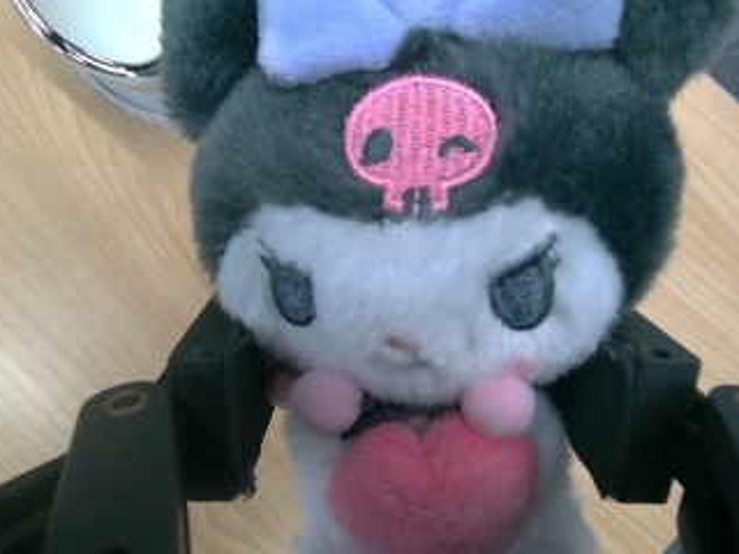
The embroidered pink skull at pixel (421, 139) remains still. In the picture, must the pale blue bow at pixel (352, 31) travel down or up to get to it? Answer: down
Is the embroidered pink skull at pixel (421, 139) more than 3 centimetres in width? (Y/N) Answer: N
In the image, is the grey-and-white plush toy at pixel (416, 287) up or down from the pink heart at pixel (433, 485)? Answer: up
